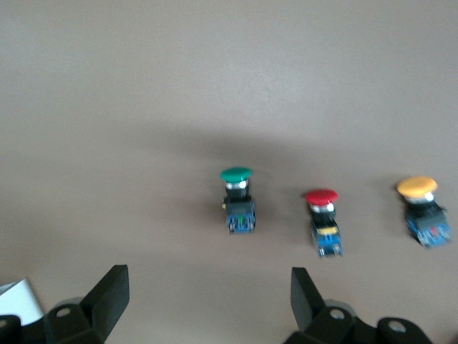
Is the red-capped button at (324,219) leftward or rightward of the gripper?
Right, I think.
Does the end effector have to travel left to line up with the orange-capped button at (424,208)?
nope
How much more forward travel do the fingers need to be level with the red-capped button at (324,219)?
Still 17.1 centimetres.
